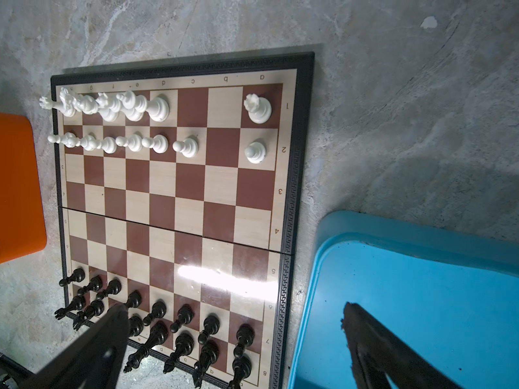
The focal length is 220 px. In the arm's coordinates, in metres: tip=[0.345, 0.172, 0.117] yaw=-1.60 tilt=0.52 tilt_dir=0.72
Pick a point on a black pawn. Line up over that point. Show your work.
Black pawn: pixel (185, 312)
Where the gripper would land: (273, 245)
Gap right in the image ≈ -0.086 m
Gap up in the image ≈ -0.074 m
Image right, in the arm's axes = (cos(yaw), sin(yaw)) = (cos(-1.60), sin(-1.60)) = (-0.029, -1.000)
Image up, in the arm's axes = (-sin(yaw), cos(yaw)) = (1.000, -0.029)
Move = gap right × image right + gap up × image up = -0.086 × (-0.029, -1.000) + (-0.074) × (1.000, -0.029) = (-0.072, 0.088) m
Target = tip + move = (0.345, 0.172) + (-0.072, 0.088) = (0.273, 0.260) m
Length of the move = √((-0.072)² + 0.088²) = 0.114 m
Lined up already (within 0.02 m)? 0.114 ≥ 0.02, so no
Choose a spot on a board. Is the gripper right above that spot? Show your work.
Board: pixel (177, 224)
Where the gripper would land: (273, 245)
Gap right in the image ≈ -0.095 m
Gap up in the image ≈ 0.008 m
Image right, in the arm's axes = (cos(yaw), sin(yaw)) = (cos(-1.60), sin(-1.60)) = (-0.029, -1.000)
Image up, in the arm's axes = (-sin(yaw), cos(yaw)) = (1.000, -0.029)
Move = gap right × image right + gap up × image up = -0.095 × (-0.029, -1.000) + 0.008 × (1.000, -0.029) = (0.011, 0.095) m
Target = tip + move = (0.345, 0.172) + (0.011, 0.095) = (0.356, 0.267) m
Length of the move = √(0.011² + 0.095²) = 0.096 m
Lined up (within 0.02 m)? 0.096 ≥ 0.02, so no
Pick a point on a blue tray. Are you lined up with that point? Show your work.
Blue tray: pixel (447, 287)
Where the gripper would land: (273, 245)
Gap right in the image ≈ 0.121 m
Gap up in the image ≈ -0.019 m
Image right, in the arm's axes = (cos(yaw), sin(yaw)) = (cos(-1.60), sin(-1.60)) = (-0.029, -1.000)
Image up, in the arm's axes = (-sin(yaw), cos(yaw)) = (1.000, -0.029)
Move = gap right × image right + gap up × image up = 0.121 × (-0.029, -1.000) + (-0.019) × (1.000, -0.029) = (-0.023, -0.120) m
Target = tip + move = (0.345, 0.172) + (-0.023, -0.120) = (0.322, 0.052) m
Length of the move = √((-0.023)² + (-0.120)²) = 0.122 m
Lined up (within 0.02 m)? 0.122 ≥ 0.02, so no
